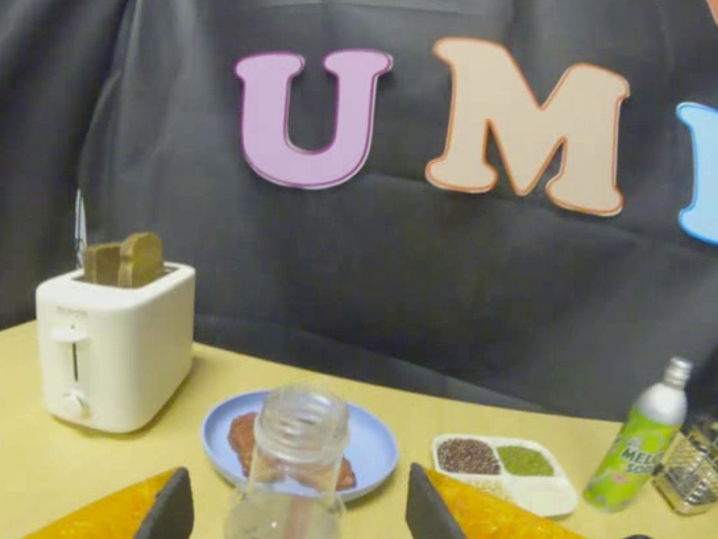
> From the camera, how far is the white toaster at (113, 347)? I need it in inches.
13.5 inches.
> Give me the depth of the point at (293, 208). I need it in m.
0.762 meters.
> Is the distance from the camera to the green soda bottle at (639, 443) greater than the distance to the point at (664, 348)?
No.
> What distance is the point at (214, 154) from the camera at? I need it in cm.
77.8 centimeters.
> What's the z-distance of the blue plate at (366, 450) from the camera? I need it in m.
0.392 meters.
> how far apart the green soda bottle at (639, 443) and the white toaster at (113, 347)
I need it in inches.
19.9 inches.
